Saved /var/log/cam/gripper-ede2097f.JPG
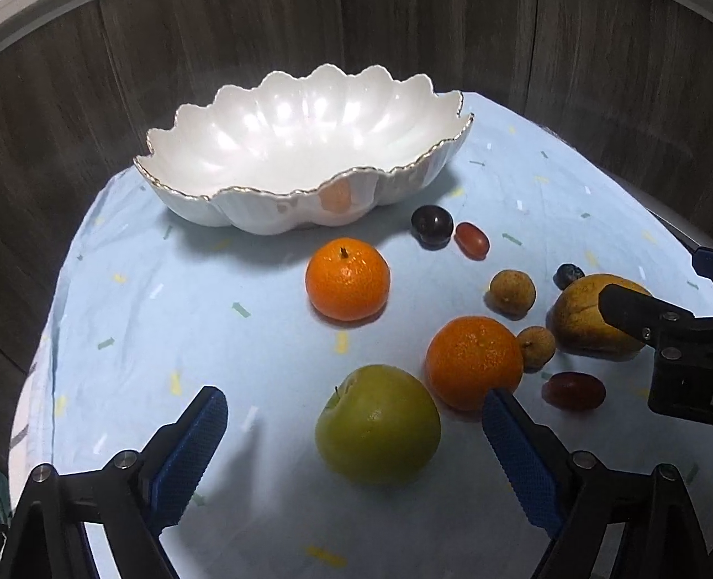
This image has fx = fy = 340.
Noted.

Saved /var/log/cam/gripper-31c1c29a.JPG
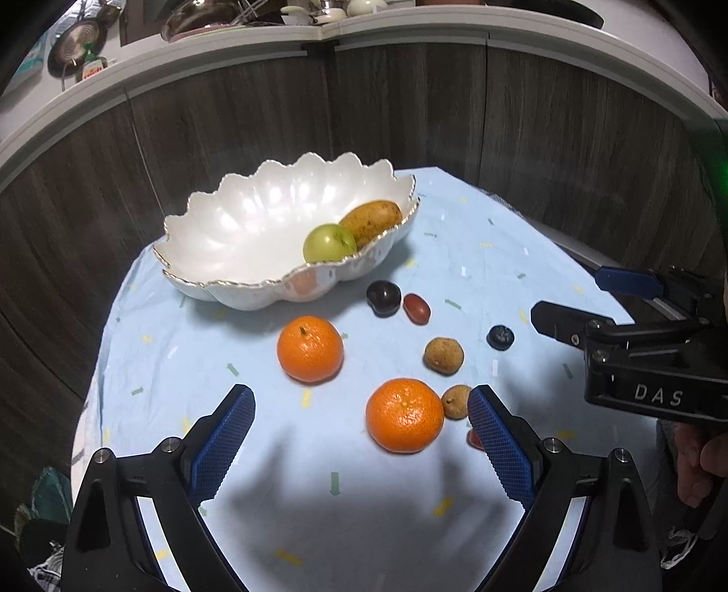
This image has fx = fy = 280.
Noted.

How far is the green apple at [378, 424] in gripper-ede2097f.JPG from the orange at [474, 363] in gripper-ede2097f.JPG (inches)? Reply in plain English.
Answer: That's roughly 2.0 inches.
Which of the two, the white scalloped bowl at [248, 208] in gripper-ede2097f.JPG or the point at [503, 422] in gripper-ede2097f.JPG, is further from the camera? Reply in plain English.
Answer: It's the white scalloped bowl at [248, 208] in gripper-ede2097f.JPG.
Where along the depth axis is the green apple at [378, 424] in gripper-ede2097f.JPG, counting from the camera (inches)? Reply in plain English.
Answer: About 4.1 inches.
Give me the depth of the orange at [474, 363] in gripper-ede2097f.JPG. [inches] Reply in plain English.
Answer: I'd estimate 5.2 inches.
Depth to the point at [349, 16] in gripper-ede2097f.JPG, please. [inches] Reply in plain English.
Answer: Somewhere near 19.7 inches.
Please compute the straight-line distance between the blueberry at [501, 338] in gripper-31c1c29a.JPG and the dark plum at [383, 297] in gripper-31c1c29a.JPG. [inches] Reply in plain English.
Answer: roughly 3.8 inches
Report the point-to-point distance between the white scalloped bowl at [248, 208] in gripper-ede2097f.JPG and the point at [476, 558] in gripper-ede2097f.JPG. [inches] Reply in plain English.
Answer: Approximately 7.9 inches.
